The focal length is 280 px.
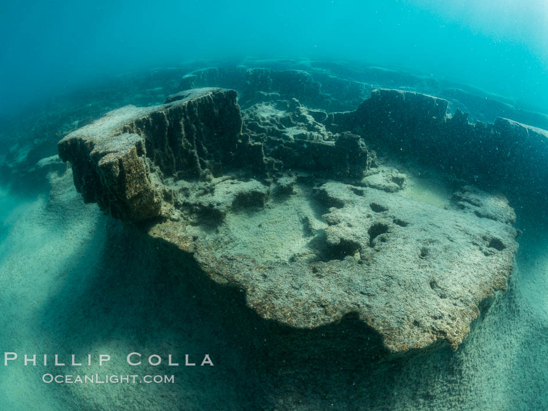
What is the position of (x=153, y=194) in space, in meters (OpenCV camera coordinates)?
(-1.94, -0.18, 4.63)

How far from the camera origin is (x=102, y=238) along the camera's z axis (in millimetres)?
7169

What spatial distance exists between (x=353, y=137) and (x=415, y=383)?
555 centimetres

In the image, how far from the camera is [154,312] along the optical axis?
17.3 ft

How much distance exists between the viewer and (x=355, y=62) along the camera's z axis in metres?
36.2

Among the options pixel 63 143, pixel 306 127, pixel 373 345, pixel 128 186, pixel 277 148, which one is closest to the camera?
pixel 373 345

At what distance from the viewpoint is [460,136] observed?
8.89 meters

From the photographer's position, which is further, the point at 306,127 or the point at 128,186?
the point at 306,127

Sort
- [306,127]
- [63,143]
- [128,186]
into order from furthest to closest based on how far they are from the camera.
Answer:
[306,127] → [63,143] → [128,186]

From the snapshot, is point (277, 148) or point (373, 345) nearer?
point (373, 345)

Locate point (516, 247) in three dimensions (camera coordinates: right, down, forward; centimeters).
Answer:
(452, 78, 500)

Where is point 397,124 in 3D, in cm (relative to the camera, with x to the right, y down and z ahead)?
(443, -291, 979)

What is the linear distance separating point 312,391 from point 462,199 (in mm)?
5880

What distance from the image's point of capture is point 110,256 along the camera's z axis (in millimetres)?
6501

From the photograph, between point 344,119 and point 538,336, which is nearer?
point 538,336

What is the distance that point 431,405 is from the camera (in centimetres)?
404

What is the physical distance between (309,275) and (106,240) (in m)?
5.47

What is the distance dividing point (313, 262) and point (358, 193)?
8.53 feet

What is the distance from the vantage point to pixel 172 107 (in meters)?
6.40

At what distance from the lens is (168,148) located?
6.50m

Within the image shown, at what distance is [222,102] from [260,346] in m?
5.89

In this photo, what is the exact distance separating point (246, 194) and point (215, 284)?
8.73ft

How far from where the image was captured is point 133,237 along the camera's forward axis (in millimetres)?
5884
